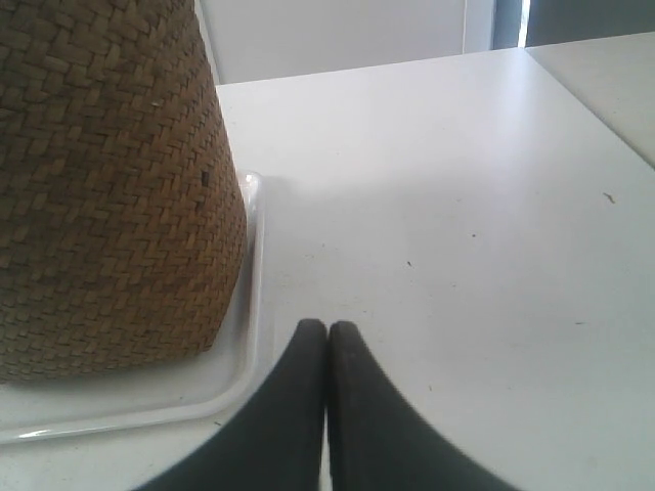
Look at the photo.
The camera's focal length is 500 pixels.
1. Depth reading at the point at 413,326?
12.5 inches
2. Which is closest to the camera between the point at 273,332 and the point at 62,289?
The point at 62,289
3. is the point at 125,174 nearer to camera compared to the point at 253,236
Yes
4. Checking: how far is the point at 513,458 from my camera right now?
9.6 inches
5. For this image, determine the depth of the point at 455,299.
13.0 inches
